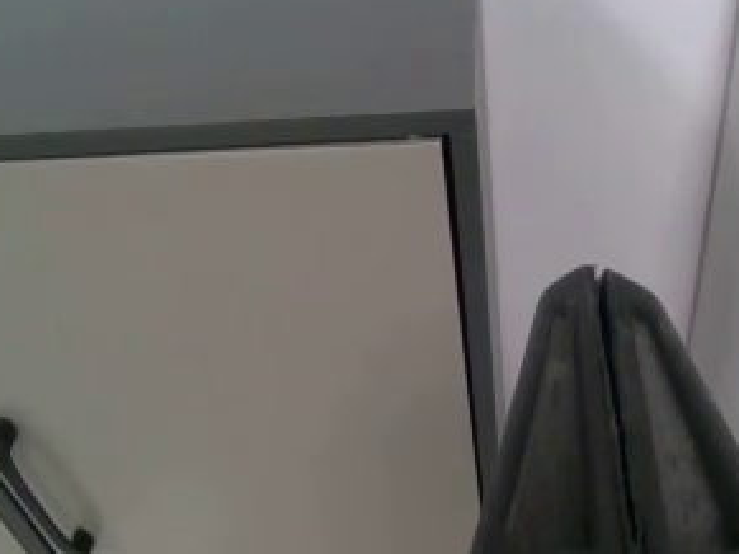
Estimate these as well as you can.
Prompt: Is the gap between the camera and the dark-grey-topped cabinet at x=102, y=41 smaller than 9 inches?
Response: no

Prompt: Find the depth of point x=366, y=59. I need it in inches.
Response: 13.7 inches

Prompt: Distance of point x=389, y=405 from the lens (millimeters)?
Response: 410 millimeters

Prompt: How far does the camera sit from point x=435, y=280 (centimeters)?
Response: 35.5 centimeters

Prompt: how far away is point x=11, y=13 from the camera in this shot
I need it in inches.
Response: 16.8 inches

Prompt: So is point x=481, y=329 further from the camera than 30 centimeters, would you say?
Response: yes

